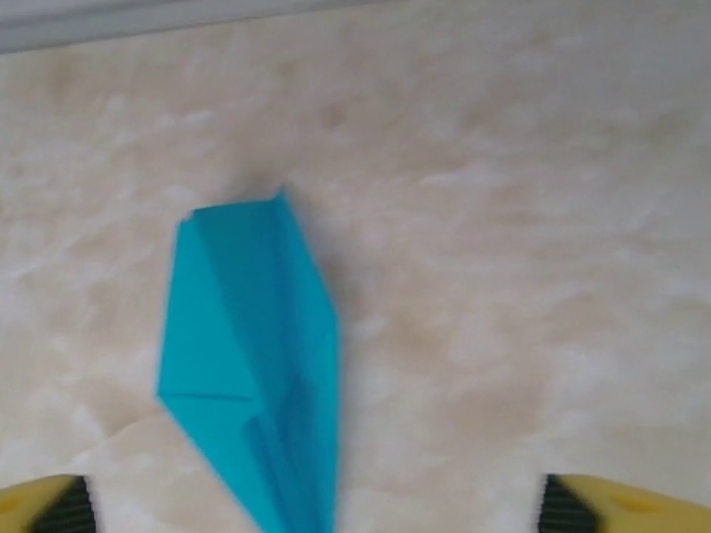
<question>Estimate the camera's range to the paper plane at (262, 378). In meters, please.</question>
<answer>0.287 meters</answer>
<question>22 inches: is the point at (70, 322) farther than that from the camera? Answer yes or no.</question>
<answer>no</answer>
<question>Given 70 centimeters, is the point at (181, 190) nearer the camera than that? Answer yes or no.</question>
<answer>yes</answer>
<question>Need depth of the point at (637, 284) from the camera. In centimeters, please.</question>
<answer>31.7 centimeters</answer>
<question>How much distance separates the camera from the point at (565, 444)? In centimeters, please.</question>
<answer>29.4 centimeters</answer>
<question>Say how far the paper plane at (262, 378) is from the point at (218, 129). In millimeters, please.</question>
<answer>165 millimeters</answer>
